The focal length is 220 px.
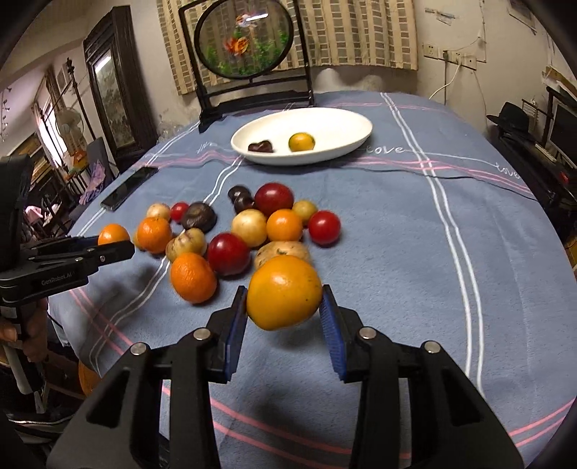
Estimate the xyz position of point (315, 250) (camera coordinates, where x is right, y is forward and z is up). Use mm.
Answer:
(28, 206, -14)

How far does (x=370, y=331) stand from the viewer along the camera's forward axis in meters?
0.07

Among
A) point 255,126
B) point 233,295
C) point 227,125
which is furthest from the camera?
point 227,125

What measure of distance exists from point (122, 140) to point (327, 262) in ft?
6.59

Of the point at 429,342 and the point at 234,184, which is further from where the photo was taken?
the point at 234,184

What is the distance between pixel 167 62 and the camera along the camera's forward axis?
1.04 metres

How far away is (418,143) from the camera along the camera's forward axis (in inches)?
12.38

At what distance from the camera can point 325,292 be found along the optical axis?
4.25 inches

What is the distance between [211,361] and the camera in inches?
2.54

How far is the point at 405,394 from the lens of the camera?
10.4cm

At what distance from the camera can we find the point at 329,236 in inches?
7.78

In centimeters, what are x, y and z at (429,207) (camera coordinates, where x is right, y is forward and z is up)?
(16.7, 21.6, 3.2)

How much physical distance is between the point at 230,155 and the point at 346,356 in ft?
1.34

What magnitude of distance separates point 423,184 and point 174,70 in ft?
5.14

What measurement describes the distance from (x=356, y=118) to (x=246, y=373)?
442 millimetres

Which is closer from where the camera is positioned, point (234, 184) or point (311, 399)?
point (311, 399)

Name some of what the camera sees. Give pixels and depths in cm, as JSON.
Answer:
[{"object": "white oval plate", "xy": [346, 122], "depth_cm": 39.6}, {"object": "yellow-orange fruit", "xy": [284, 292], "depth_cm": 9.9}]

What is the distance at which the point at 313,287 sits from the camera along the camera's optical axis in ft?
0.34
